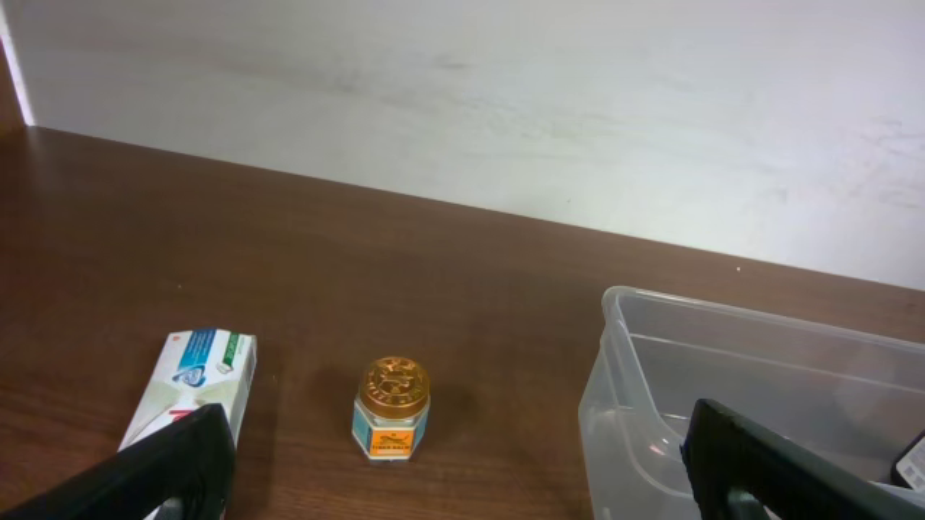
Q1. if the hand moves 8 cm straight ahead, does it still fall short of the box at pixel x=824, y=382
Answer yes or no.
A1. yes

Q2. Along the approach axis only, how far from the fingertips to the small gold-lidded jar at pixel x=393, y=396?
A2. 12.6 cm

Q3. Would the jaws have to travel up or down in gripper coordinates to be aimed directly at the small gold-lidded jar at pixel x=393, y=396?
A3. down

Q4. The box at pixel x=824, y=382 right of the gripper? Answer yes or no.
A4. yes

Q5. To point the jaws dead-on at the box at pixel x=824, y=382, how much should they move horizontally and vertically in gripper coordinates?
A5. right by 24.5 cm, then down by 14.1 cm

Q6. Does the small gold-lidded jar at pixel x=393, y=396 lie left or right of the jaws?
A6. left

